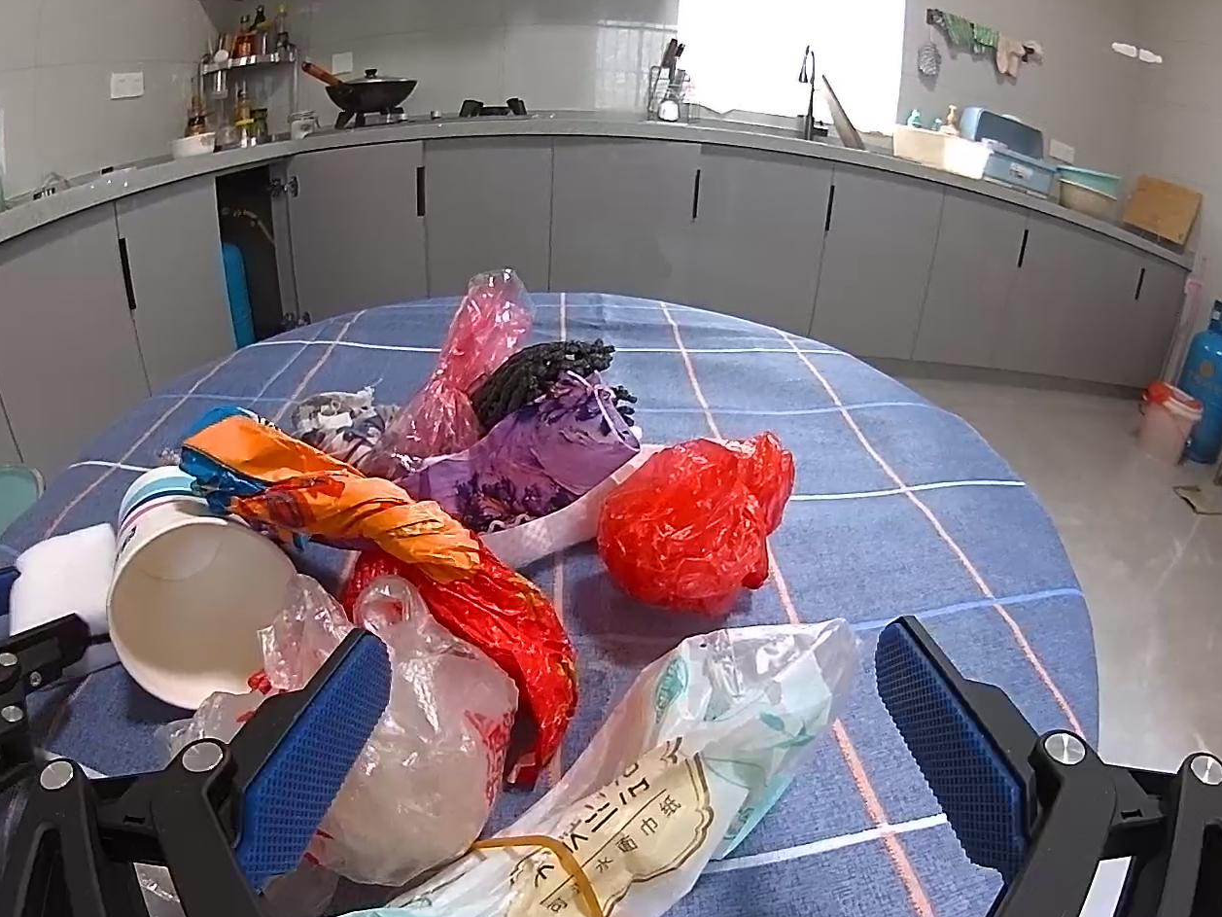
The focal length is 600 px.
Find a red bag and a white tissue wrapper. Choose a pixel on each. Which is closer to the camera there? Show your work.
Red bag: at (684, 522), depth ~ 19.4 cm
White tissue wrapper: at (597, 843), depth ~ 9.9 cm
Comparison: 9.9 < 19.4
Answer: white tissue wrapper
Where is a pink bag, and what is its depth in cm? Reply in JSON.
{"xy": [480, 347], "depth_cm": 26.7}
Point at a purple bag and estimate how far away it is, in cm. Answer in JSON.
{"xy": [539, 454], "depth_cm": 17.8}
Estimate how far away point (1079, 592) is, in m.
0.221
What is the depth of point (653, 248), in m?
1.760
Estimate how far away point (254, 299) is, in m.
1.650
